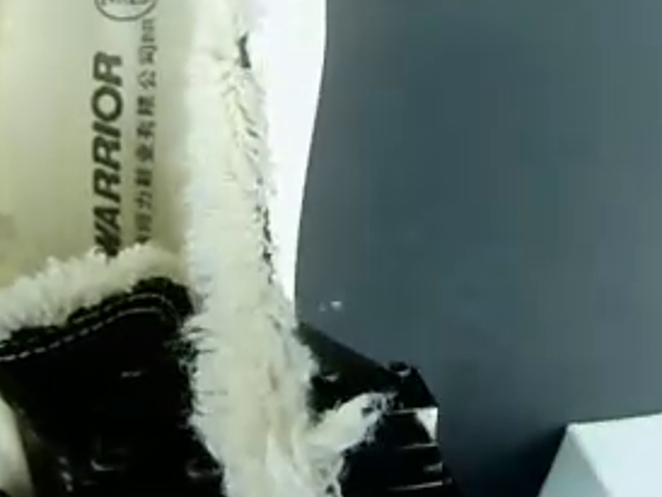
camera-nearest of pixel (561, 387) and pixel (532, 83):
Pixel (532, 83).
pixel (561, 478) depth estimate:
250 mm.
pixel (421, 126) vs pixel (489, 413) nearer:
Pixel (421, 126).
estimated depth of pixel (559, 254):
226 mm.
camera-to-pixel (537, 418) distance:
253 mm.
